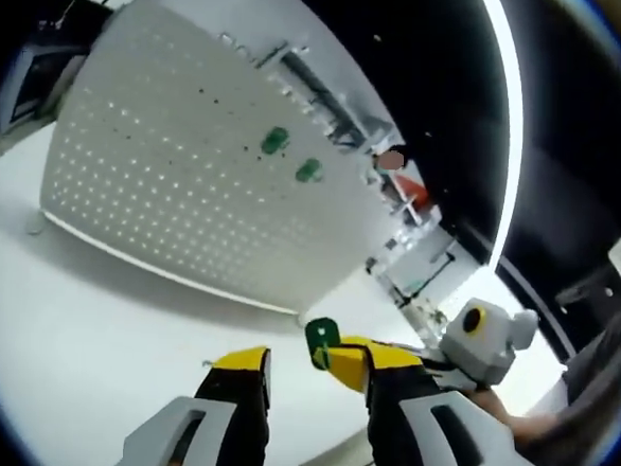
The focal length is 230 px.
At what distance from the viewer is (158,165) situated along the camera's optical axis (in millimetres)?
252

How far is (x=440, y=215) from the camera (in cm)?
492.9

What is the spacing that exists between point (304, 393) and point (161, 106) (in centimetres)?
56.0

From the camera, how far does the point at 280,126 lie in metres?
0.292

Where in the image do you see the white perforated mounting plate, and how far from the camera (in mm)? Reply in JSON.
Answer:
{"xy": [183, 196], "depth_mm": 297}

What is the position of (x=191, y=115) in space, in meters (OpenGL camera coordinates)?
(-0.154, 0.152, -0.233)

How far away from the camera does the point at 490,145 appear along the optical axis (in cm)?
210.5

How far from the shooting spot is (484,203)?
318.3cm

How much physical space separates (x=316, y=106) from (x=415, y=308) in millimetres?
3191

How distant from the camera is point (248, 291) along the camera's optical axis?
1.583ft

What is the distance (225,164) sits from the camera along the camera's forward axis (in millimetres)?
296

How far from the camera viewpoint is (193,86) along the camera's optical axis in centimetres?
21.0

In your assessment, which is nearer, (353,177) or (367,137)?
(353,177)

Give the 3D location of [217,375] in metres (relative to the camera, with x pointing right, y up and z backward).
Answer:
(-0.038, -0.057, -0.073)

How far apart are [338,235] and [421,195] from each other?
4.532m

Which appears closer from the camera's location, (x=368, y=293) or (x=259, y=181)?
(x=259, y=181)

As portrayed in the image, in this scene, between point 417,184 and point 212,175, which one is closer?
point 212,175

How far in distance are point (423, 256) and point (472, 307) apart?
5.333 metres

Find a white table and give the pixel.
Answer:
[68,332]
